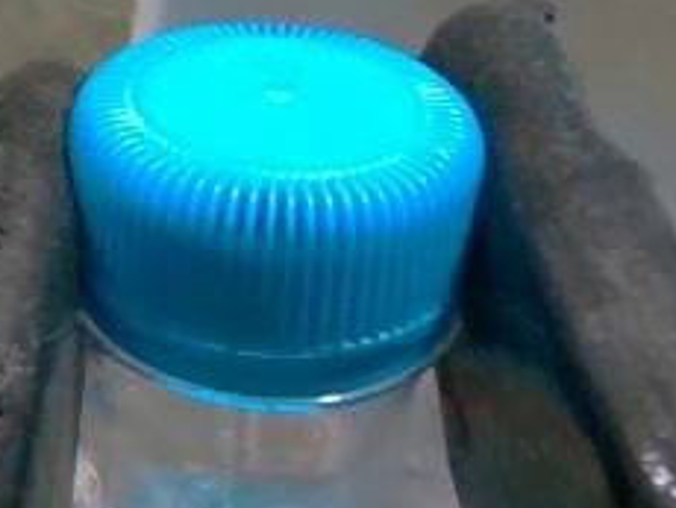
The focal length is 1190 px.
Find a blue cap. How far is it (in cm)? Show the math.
Location: (274, 174)
Edges: (83, 214), (471, 214)
Size in the image = 471 - 83 = 388 px
Physical size ≈ 2.6 cm
Distance = focal length · physical size / size in the image = 1190 · 2.6 / 388 = 8.0 cm
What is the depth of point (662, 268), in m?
0.07
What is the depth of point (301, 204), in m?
0.07
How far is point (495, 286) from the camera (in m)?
0.08
